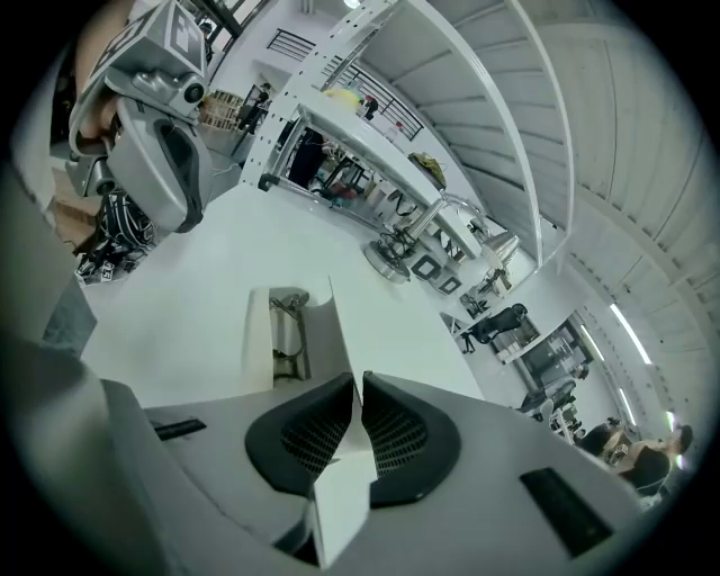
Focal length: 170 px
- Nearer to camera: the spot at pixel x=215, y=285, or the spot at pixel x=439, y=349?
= spot at pixel x=215, y=285
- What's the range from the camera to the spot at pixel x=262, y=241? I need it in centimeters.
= 23.6
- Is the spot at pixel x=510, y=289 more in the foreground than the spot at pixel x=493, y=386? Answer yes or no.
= Yes
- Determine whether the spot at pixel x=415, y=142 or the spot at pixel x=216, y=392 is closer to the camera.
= spot at pixel x=216, y=392
